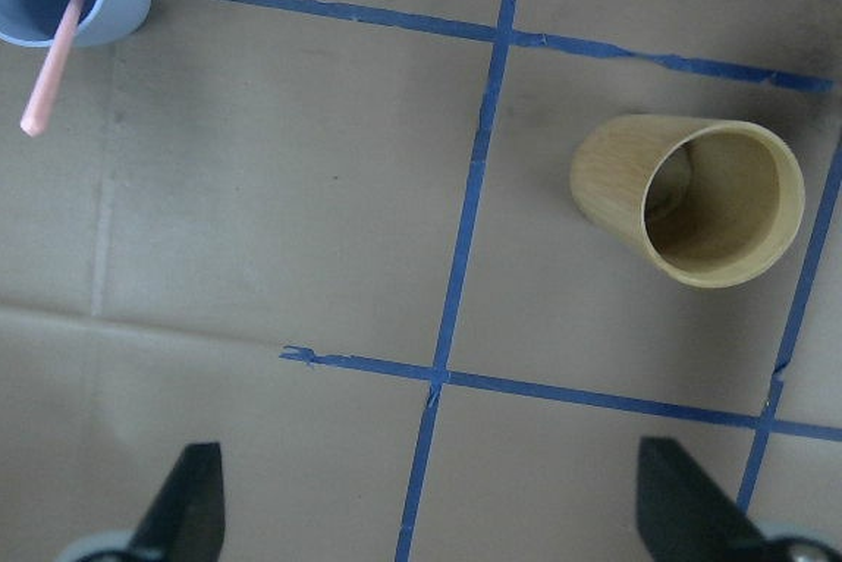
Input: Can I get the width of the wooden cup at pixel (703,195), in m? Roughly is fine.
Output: 0.08 m
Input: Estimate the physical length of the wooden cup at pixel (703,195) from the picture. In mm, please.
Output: 136 mm
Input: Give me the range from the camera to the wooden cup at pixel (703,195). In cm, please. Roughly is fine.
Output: 42 cm
